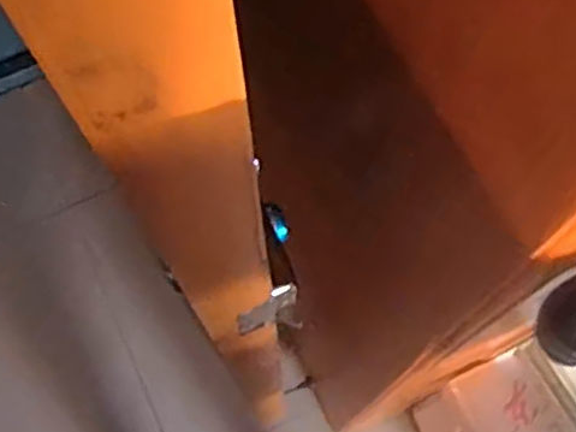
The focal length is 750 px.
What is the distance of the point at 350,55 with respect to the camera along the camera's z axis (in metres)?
1.131

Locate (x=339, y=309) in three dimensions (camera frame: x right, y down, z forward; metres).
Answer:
(0.089, 0.163, 1.293)

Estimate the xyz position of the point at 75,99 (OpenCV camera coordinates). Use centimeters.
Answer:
(-5.3, -2.9, 18.6)

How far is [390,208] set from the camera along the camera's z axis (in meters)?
1.237

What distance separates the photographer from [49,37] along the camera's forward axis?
0.162 m

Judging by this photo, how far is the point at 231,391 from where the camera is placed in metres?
1.353

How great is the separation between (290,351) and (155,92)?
1.150m

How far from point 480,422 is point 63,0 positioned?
644 millimetres

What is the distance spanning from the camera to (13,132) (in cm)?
152.7

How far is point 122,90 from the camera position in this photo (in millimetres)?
194

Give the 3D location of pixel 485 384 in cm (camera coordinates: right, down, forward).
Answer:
(18.5, 15.9, 70.4)

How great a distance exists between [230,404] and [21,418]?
1.425 ft

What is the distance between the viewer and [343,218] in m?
1.246

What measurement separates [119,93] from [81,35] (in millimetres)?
28

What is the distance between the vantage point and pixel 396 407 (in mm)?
1302

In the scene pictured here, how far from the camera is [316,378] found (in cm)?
131.9

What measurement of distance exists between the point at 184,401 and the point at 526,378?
0.830m

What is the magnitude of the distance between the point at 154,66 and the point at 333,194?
1050 mm
